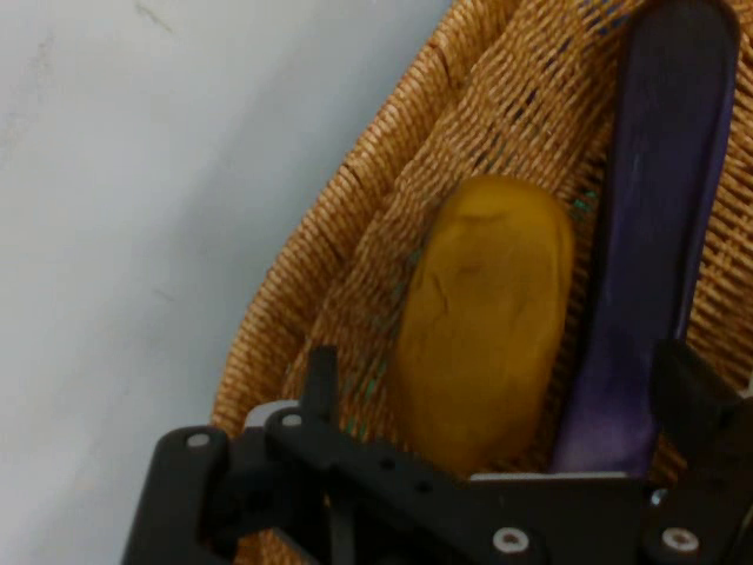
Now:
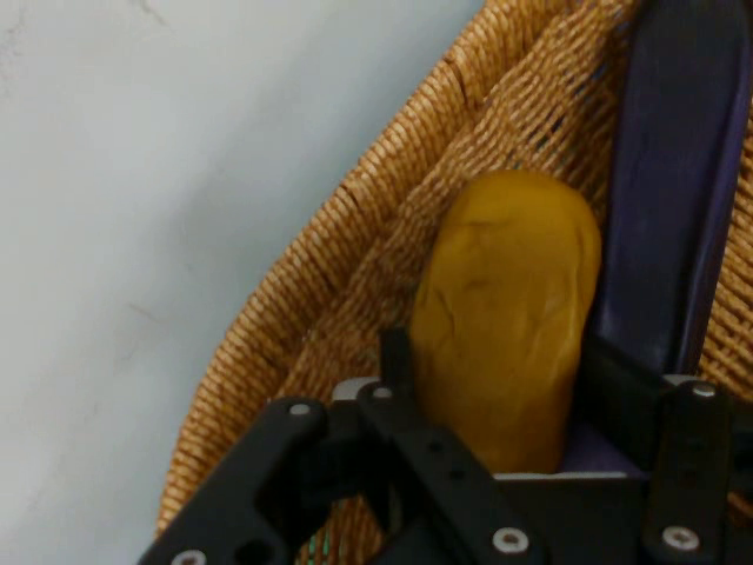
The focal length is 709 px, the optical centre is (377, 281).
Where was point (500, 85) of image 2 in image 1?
[478, 64]
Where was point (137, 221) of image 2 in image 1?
[150, 212]
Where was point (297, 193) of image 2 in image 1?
[295, 177]
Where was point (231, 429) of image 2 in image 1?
[260, 392]
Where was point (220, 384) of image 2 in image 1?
[248, 352]
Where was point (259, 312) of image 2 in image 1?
[277, 284]
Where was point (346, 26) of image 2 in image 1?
[331, 18]
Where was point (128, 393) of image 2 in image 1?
[150, 374]
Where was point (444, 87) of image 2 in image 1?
[430, 69]
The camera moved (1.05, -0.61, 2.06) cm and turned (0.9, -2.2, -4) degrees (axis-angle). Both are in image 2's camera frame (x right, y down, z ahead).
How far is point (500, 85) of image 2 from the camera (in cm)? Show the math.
Same point in image 1: (478, 64)
Lens distortion: small
Without the rotation = (478, 64) rotated by (-0.9, 2.2, 4) degrees = (520, 83)
Disparity in x = 520 − 500 = 20 px
Pixels from centre = 520 − 377 = 143 px
Depth = (focal length × move right − pixels from centre × move ahead) ÷ disparity = (709 × 1.05 − 143 × 2.06) ÷ 20 = (744.45 − 294.58) ÷ 20 = 449.87 ÷ 20 = 22.5 cm
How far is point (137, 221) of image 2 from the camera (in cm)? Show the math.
Same point in image 1: (150, 212)
Lens distortion: small
Without the rotation = (150, 212) rotated by (-0.9, 2.2, 4) degrees = (185, 209)
Disparity in x = 185 − 137 = 48 px
Pixels from centre = 185 − 377 = -192 px
Depth = (focal length × move right − pixels from centre × move ahead) ÷ disparity = (709 × 1.05 − (-192) × 2.06) ÷ 48 = (744.45 − (-395.52)) ÷ 48 = 1139.97 ÷ 48 = 23.7 cm
